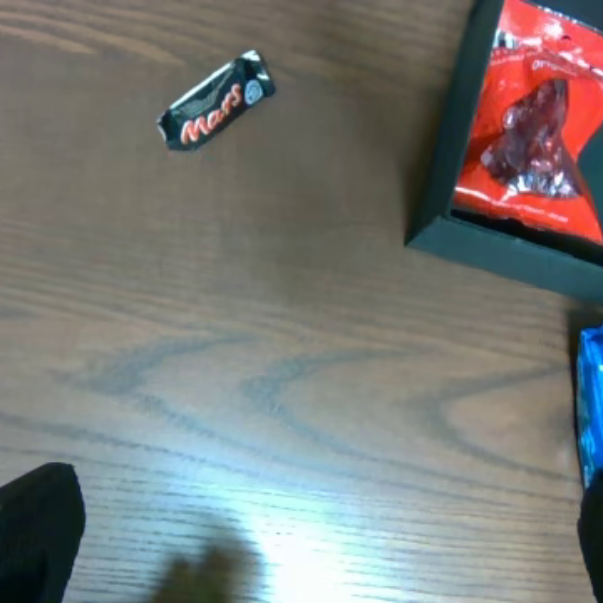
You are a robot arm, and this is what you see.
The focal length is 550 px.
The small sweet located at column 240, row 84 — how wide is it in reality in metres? 0.032 m or so.
